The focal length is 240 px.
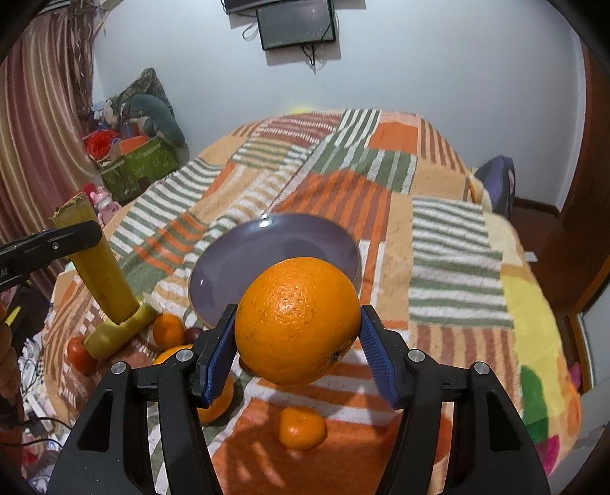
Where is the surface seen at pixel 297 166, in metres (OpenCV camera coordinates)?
(-0.001, -0.165, 0.430)

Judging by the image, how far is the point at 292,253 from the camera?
0.28 metres

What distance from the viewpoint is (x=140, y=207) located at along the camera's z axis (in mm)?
390

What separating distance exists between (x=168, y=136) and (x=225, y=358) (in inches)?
67.07

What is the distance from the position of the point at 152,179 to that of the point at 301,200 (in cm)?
140.5

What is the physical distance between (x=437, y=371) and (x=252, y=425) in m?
0.14

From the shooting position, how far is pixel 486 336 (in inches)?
6.19

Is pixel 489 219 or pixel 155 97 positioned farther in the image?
pixel 155 97

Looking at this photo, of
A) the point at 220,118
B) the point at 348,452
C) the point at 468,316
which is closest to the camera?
the point at 348,452

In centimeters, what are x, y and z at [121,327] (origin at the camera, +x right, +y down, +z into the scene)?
(-19.7, 8.3, 19.9)

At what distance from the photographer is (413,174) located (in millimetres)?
401

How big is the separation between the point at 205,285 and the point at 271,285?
0.19 metres

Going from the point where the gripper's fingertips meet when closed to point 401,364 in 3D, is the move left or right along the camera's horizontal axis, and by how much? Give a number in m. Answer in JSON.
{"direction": "right", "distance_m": 0.034}

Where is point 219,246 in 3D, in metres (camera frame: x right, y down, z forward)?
(-0.104, -0.008, 0.299)

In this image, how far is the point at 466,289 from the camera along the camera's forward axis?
0.21m

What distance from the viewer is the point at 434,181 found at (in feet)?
1.29

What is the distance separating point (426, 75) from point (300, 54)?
0.69m

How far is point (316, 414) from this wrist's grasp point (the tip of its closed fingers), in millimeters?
73

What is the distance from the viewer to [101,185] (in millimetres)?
1208

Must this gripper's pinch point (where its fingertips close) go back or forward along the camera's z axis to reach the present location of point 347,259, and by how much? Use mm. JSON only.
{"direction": "forward", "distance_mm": 115}

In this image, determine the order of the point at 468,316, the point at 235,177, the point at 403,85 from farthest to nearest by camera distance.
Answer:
the point at 403,85
the point at 235,177
the point at 468,316

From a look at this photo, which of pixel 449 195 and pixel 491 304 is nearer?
pixel 491 304

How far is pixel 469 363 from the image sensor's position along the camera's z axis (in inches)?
5.70

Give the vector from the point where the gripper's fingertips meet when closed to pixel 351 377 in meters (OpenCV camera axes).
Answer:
(0.041, 0.062, 0.034)

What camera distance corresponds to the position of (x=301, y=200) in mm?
368

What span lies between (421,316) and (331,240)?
0.445 feet

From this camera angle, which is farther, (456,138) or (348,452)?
(456,138)
